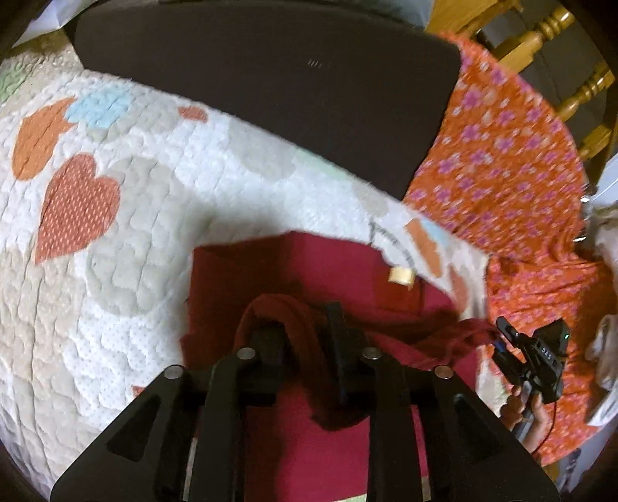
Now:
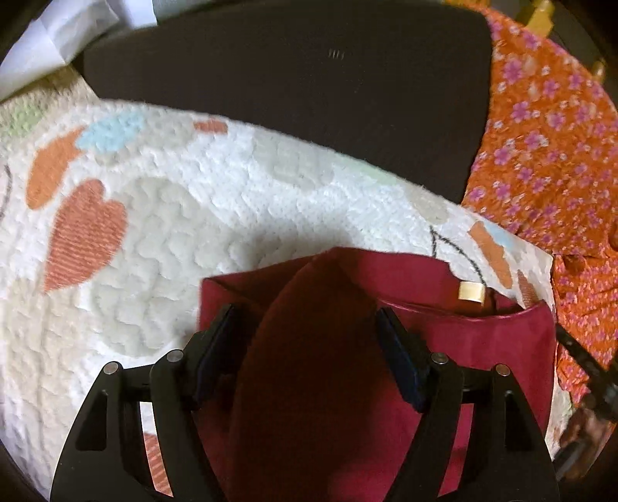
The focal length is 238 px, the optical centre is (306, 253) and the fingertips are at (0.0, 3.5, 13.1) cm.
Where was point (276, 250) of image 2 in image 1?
[246, 229]
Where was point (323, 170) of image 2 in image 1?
[286, 163]
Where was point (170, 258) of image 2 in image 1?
[160, 230]
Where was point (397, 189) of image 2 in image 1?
[346, 184]
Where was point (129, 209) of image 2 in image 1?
[121, 186]
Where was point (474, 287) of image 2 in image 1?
[404, 271]
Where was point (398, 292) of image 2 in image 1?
[340, 273]
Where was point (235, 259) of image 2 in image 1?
[213, 234]
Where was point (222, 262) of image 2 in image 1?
[203, 236]
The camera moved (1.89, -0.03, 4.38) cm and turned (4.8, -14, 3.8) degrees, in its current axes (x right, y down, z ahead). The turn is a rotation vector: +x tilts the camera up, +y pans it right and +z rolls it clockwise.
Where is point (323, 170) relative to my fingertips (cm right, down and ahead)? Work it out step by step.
Same point in image 1: (286, 163)
Lens distortion: too large to triangulate
Estimated depth ≈ 22.4 cm
Right of the camera ≈ 1.7 cm
Down from the camera ≈ -8.2 cm
Offset = (right, down, depth) - fingertips = (1.7, -8.2, 22.4) - (0.0, 3.5, 13.1) = (1.7, -11.7, 9.3) cm
Between the fingers? no
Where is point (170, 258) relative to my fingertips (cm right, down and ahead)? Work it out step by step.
Same point in image 1: (160, 230)
Lens distortion: too large to triangulate
Estimated depth ≈ 14.3 cm
Right of the camera ≈ -9.2 cm
Down from the camera ≈ 0.3 cm
Offset = (right, down, depth) - fingertips = (-9.2, 0.3, 14.3) - (0.0, 3.5, 13.1) = (-9.2, -3.2, 1.2) cm
Between the fingers? no
